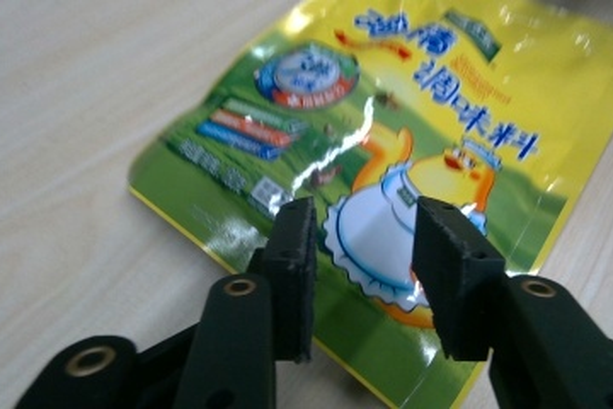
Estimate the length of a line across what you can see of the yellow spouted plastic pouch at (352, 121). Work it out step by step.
Real size ≈ 14.7 cm
Edge pixels: (242, 54), (552, 242)
Size in pixels = sqrt((552 - 242)^2 + (242 - 54)^2) = 363 px
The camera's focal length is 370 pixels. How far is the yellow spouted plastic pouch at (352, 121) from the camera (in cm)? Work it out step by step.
Depth = focal length * real size / size in pixels = 370 * 14.7 / 363 = 15.0 cm
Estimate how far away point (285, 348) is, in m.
0.074
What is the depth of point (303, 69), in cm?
15.0
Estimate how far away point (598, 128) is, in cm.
15.7
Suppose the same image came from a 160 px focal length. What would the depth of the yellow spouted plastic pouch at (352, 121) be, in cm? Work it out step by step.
Depth = focal length * real size / size in pixels = 160 * 14.7 / 363 = 6.5 cm
